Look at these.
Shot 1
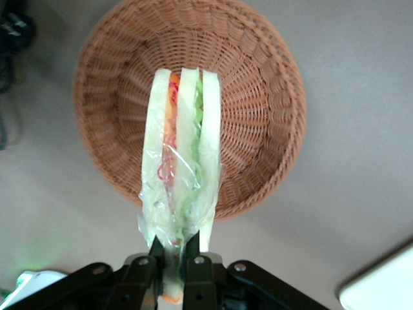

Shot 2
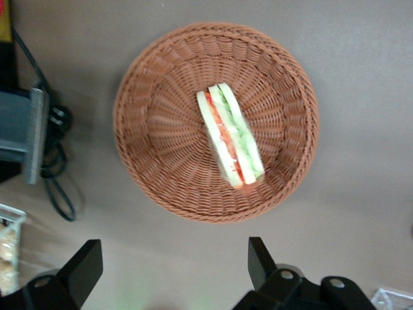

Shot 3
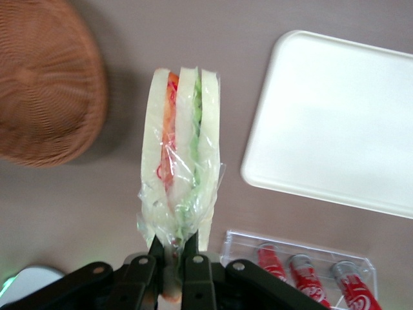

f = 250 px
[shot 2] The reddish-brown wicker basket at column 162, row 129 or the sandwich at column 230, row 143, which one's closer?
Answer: the sandwich
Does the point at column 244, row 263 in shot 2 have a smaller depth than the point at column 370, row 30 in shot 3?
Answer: no
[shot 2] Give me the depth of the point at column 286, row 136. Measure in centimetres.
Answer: 38.4 centimetres
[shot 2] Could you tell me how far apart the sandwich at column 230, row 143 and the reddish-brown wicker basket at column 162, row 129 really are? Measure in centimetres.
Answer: 14.2 centimetres
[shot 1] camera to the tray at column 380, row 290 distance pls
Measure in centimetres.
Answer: 42.5 centimetres
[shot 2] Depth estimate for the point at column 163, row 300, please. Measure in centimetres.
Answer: 56.5 centimetres
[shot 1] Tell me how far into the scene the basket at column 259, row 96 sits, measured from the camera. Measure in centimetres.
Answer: 32.2 centimetres
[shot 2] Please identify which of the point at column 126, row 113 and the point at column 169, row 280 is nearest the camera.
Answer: the point at column 126, row 113
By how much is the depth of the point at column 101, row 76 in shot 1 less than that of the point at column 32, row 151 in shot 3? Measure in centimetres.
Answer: 11.8 centimetres
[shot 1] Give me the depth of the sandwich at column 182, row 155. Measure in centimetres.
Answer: 16.1 centimetres
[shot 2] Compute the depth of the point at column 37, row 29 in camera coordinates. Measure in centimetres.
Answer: 38.4 centimetres
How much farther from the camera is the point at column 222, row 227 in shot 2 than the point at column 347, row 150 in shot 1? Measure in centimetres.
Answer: 13.3 centimetres
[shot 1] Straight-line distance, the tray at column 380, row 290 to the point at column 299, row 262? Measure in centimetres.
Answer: 14.3 centimetres
